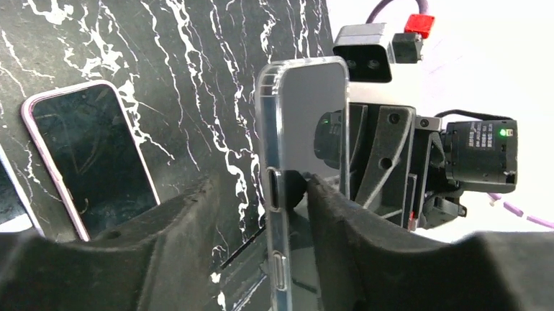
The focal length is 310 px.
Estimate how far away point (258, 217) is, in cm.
46.2
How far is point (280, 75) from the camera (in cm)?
12.4
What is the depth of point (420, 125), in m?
0.226
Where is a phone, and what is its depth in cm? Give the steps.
Location: (74, 115)
Endpoints: (50, 172), (133, 135)
Span in the image = sqrt((133 - 50)^2 + (172 - 135)^2) = 91 px
True span: about 7.4 cm
Depth = focal length * true span / span in the image = 310 * 7.4 / 91 = 25.2 cm
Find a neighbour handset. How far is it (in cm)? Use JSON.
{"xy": [0, 212], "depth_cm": 21.7}
